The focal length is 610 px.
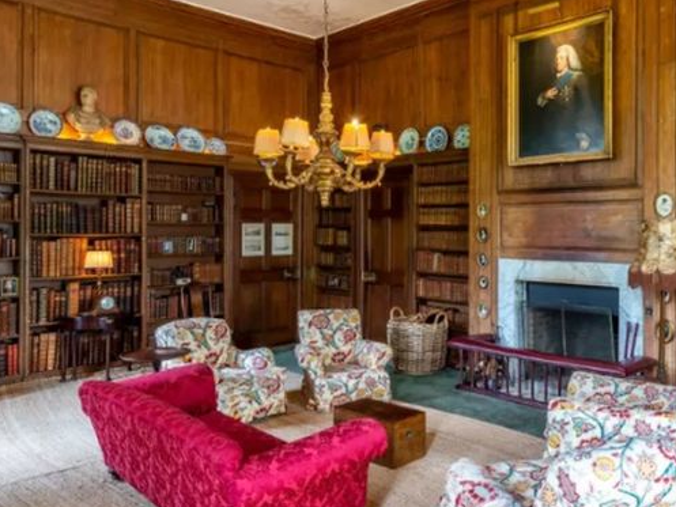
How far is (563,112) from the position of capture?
5.53 meters

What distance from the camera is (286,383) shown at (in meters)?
6.15

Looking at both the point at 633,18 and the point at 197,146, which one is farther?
the point at 197,146

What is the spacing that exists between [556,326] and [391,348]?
1.65 m

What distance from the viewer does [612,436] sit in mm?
3004

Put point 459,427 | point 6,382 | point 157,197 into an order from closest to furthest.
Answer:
point 459,427, point 6,382, point 157,197

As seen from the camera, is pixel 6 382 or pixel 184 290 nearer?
pixel 6 382

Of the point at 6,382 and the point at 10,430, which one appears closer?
the point at 10,430

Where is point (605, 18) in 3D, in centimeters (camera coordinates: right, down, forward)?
(237, -208, 521)

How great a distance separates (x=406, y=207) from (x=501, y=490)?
5.37 m

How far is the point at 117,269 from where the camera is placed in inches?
276

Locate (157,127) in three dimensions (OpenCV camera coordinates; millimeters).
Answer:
(-2079, -1475, 7386)

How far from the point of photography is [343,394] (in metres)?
5.23

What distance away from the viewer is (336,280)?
849 centimetres

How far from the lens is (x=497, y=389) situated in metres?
5.70

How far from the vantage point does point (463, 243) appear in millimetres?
6907

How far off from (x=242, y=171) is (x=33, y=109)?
7.91 feet

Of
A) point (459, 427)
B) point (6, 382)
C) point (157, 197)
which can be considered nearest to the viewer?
point (459, 427)

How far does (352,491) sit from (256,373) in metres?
2.25

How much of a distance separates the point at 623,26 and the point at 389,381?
378 cm

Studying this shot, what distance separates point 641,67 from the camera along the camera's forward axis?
16.5ft

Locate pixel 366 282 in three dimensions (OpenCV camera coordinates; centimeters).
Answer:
(40, 37, 801)

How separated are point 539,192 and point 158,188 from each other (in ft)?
14.3
